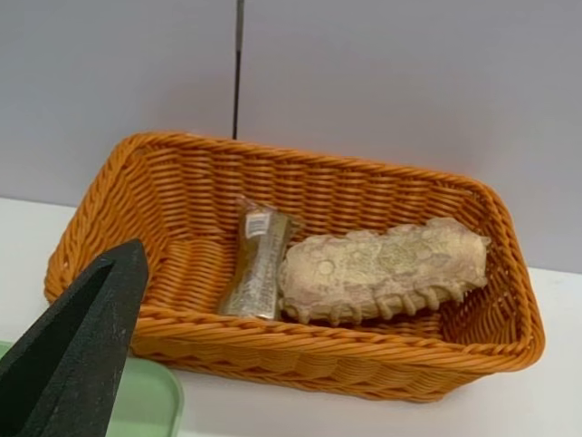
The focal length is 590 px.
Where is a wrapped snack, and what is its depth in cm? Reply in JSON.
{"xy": [257, 260], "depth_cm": 41.4}
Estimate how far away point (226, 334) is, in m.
0.32
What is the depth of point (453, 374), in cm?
35.1
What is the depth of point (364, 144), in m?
0.46
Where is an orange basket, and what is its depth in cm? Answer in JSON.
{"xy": [496, 352], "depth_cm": 33.5}
